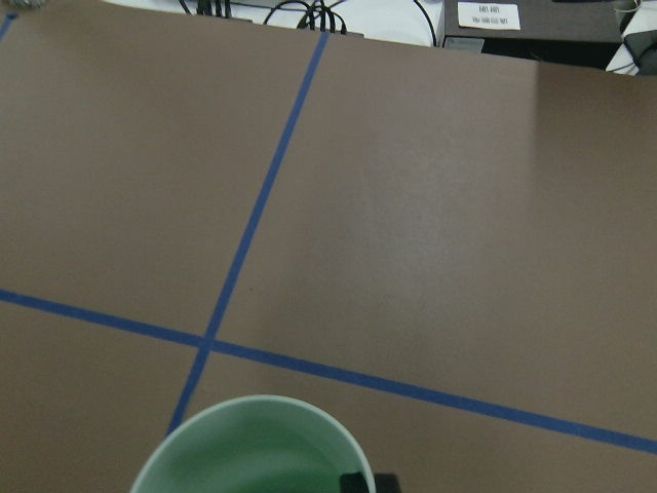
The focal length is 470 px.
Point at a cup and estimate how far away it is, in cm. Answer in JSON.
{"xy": [254, 444], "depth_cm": 20.2}
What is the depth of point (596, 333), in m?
0.39
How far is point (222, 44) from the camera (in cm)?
50.7
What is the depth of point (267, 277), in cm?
40.5
